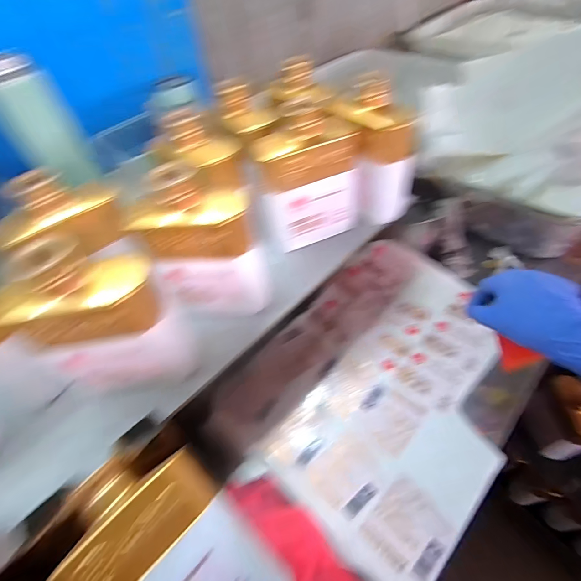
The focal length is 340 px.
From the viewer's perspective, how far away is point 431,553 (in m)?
0.322

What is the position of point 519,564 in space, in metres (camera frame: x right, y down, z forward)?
(0.529, 0.634, 0.781)

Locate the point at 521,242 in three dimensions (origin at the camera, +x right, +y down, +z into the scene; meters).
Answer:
(0.366, -0.076, 0.536)

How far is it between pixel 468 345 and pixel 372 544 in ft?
0.864

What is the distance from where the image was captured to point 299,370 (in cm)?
47.8

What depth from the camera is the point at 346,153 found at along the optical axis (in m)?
0.378

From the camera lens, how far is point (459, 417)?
0.393 meters

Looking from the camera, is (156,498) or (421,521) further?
(421,521)

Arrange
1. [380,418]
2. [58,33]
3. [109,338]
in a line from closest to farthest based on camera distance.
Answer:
[109,338]
[380,418]
[58,33]

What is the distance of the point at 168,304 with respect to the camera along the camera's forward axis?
33.6cm

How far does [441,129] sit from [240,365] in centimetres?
68.2

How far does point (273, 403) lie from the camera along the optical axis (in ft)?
1.479

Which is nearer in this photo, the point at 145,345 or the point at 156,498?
the point at 156,498

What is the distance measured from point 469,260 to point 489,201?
0.093 m

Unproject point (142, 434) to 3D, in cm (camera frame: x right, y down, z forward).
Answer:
(-13.2, 12.8, 30.0)

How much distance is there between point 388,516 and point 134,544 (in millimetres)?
241

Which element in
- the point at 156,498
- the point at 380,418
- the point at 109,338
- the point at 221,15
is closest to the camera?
the point at 156,498

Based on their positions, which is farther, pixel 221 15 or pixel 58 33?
pixel 221 15

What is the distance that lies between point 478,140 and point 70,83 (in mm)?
745

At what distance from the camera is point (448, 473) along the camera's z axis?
1.185 feet

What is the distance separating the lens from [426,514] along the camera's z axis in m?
0.342

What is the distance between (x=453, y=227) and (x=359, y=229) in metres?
0.184

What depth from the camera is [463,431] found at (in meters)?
0.384
